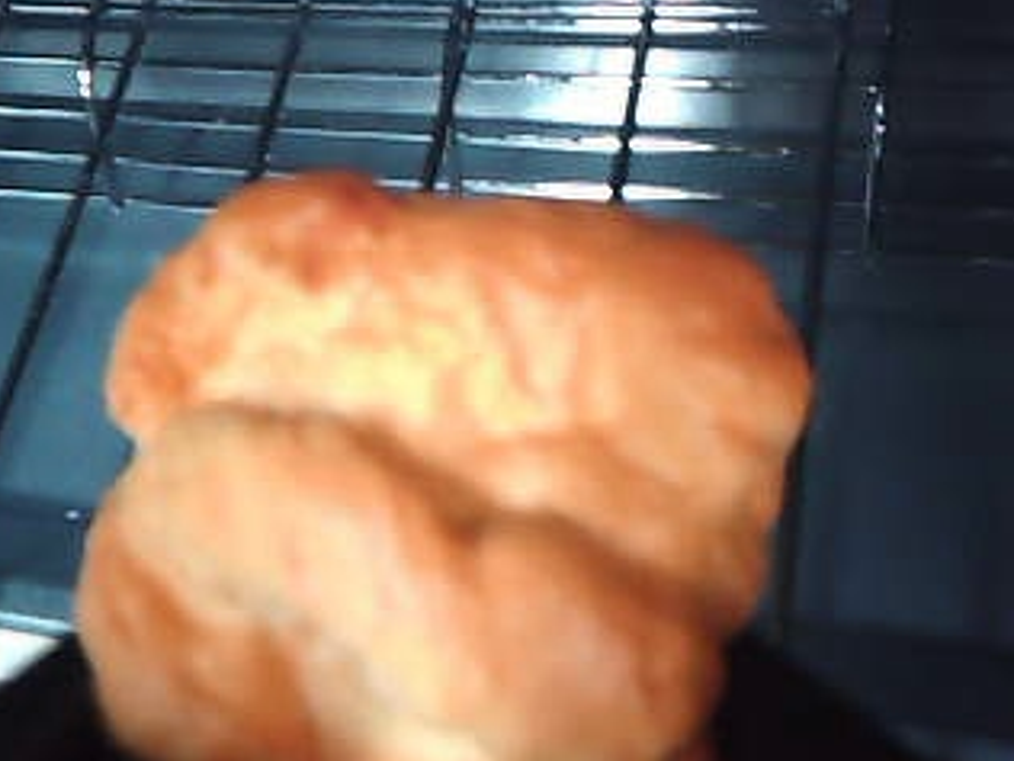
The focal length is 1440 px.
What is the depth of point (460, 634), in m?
0.089
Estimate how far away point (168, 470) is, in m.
0.098
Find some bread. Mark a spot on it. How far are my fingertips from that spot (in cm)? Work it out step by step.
Where the fingertips would meet: at (409, 644), depth ~ 12.3 cm
Bread: at (425, 544), depth ~ 9.1 cm
Ahead = object depth - fingertip depth = 9.1 - 12.3 = -3.2 cm
Right of the fingertips ~ 0.1 cm
Down from the fingertips ~ -1.4 cm
Distance = sqrt(ahead**2 + right**2 + down**2) = sqrt((-3.2)**2 + 0.1**2 + (-1.4)**2) = 3.5 cm
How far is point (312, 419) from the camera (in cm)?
9.9
